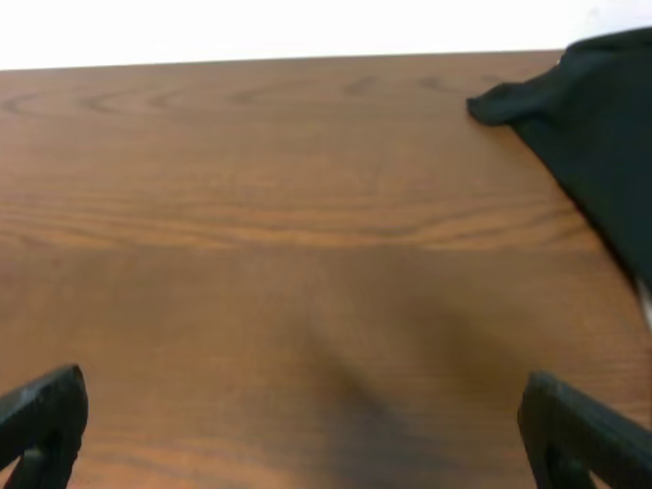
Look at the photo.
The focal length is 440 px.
The dark cloth located at column 625, row 117: left or right of the hand?
right

how far till the fingertips are even with the dark cloth located at column 625, row 117
(in metres) Just the number.
0.302

wrist cam: the dark cloth located at column 625, row 117 above or below the jaws' center line, how far
(in metres)
up 0.015

